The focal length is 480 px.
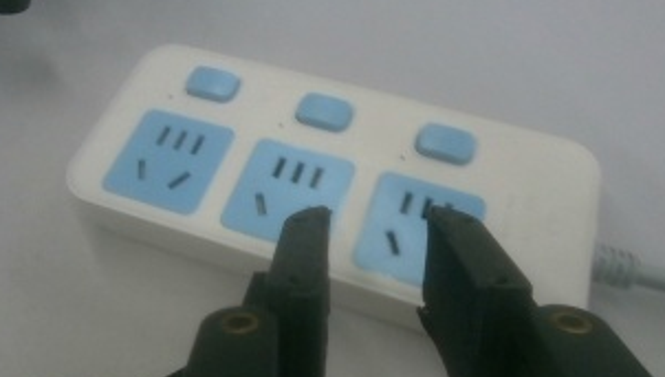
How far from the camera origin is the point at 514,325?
0.074 meters

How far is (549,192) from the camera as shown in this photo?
14.8 cm

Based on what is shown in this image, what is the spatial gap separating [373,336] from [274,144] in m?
0.071

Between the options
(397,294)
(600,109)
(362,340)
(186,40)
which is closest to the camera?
(397,294)

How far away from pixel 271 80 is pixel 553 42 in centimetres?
13.2

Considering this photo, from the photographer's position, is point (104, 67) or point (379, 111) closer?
point (379, 111)

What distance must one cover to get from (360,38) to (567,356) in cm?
18.3

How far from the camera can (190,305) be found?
16.2 cm

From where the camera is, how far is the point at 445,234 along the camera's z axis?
3.58 inches

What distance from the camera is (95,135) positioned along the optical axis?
162 millimetres

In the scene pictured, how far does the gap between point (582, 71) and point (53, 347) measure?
0.760 ft

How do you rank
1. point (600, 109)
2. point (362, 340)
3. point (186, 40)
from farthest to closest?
point (186, 40)
point (600, 109)
point (362, 340)

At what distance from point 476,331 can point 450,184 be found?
80 mm

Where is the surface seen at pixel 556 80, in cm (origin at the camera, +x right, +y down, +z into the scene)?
(9.6, -4.6, 20.6)

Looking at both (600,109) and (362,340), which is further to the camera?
(600,109)

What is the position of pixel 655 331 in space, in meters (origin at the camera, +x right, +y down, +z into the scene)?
(0.107, 0.048, 0.154)

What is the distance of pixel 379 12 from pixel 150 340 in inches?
6.76

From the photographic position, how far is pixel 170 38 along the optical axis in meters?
0.222

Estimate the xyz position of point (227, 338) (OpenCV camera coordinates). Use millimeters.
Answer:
(-15, 21, 67)

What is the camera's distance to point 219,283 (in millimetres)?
165

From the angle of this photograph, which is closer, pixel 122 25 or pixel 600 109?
pixel 600 109

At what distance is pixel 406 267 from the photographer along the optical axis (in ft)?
0.450

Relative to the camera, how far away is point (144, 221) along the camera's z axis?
14.8 cm
